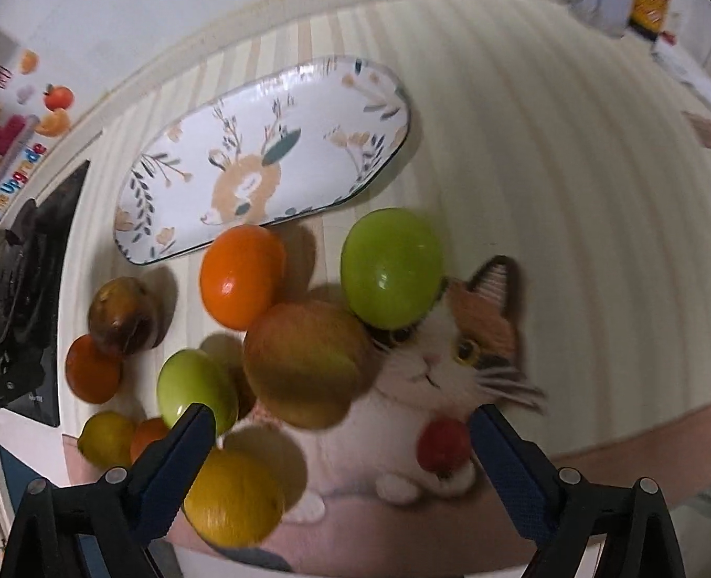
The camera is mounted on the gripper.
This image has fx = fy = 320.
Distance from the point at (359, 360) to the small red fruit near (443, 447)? 6.4 centimetres.
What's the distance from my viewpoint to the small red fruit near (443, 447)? 14.7 centimetres.
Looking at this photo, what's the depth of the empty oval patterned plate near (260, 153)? 24.0 centimetres.
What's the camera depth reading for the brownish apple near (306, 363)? 14.0 centimetres.
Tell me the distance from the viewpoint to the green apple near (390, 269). 15.2 centimetres.
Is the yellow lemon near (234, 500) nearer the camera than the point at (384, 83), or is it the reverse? The yellow lemon near (234, 500).
